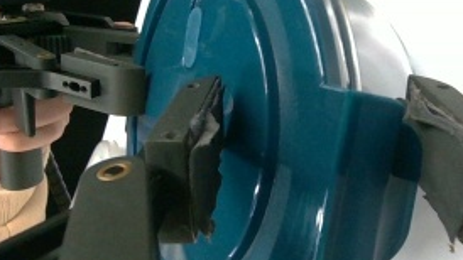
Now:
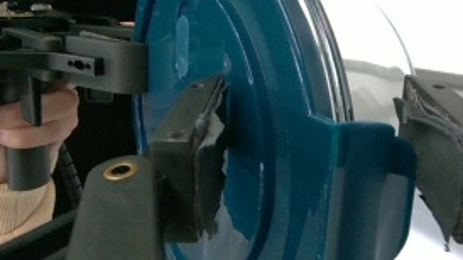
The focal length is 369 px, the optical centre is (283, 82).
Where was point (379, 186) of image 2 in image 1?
on the gripper
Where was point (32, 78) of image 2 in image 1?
moved
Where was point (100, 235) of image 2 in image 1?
on the gripper
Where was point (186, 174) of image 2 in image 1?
on the gripper
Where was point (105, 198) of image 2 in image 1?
on the gripper
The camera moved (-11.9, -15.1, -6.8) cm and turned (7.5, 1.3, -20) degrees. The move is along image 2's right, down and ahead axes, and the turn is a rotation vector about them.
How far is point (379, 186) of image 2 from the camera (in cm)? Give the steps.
Same point in image 1: it moves with the camera, so can't triangulate
Depth ≈ 7.3 cm
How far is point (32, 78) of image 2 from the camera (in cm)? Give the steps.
Same point in image 1: it moved, so can't triangulate
Depth ≈ 17.7 cm
